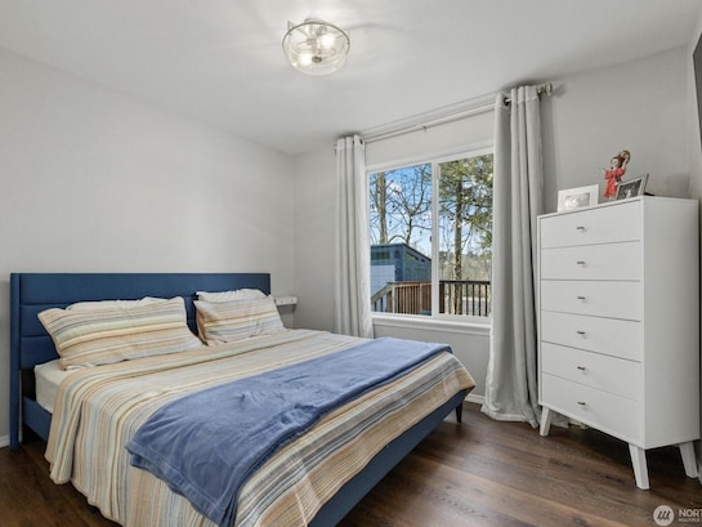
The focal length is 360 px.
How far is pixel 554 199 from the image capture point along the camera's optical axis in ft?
9.03

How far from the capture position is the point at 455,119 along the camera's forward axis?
10.5 feet

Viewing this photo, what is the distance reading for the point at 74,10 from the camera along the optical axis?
1929mm

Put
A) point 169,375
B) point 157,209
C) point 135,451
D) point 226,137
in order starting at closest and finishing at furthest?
point 135,451
point 169,375
point 157,209
point 226,137

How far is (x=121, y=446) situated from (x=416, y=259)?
2.86 m

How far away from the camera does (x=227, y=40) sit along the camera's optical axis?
7.24 ft

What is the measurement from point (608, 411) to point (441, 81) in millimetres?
2424

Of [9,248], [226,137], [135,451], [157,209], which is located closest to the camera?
[135,451]

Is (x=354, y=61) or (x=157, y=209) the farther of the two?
(x=157, y=209)

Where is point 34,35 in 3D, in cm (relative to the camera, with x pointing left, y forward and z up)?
(189, 213, 136)

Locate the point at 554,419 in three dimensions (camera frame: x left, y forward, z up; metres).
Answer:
(-1.44, 2.62, -1.11)

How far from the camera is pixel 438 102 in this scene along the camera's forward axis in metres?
3.10

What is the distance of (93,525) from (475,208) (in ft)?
10.7

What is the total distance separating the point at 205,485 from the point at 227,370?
3.18 feet

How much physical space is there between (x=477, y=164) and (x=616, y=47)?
3.88 ft

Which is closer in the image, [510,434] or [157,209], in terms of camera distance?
[510,434]

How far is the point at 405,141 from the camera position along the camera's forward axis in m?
3.56

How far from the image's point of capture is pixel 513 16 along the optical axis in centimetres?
206

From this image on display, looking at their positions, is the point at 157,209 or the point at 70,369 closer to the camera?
the point at 70,369

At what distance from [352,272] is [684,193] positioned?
99.8 inches

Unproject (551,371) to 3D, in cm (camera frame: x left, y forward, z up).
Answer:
(-130, 239, -70)

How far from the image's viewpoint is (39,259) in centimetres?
239

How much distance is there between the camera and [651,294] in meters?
1.92
